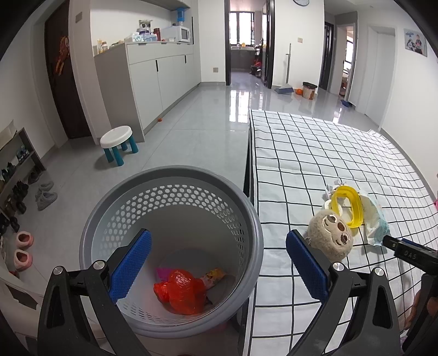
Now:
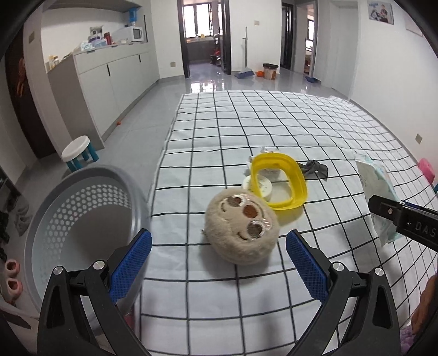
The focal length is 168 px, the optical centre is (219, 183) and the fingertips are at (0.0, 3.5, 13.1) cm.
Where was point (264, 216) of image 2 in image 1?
[347, 230]
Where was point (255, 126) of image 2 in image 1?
[322, 156]
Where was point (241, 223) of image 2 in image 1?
[337, 234]
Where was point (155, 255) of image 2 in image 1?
[267, 256]
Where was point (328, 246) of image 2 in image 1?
[372, 256]
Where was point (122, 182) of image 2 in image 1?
[229, 189]
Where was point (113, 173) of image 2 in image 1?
[213, 178]
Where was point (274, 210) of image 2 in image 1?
[349, 227]
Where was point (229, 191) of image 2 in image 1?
[325, 211]
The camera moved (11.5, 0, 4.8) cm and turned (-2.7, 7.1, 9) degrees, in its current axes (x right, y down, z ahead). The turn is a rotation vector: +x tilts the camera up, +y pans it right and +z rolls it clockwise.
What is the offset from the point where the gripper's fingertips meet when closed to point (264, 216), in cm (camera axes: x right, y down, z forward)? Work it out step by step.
In image 1: (347, 230)
Lens distortion: too large to triangulate
Depth ~ 14.3 cm
Right of the camera ~ 4.0 cm
Down from the camera ~ 2.9 cm
From the fingertips = (right, down, depth) - fingertips = (4.0, 2.9, 14.3) - (0.0, 3.5, 13.1) = (4.0, -0.6, 1.2) cm
If I closed now, would that point be between the fingertips? maybe
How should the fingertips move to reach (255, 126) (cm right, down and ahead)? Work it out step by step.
In image 1: (322, 156)
Lens distortion: too large to triangulate
Depth ~ 32.1 cm
Right of the camera ~ 7.3 cm
Down from the camera ~ -11.5 cm
From the fingertips = (right, down, depth) - fingertips = (7.3, -11.5, 32.1) - (0.0, 3.5, 13.1) = (7.3, -15.0, 19.0) cm
If I closed now, would that point be between the fingertips? no
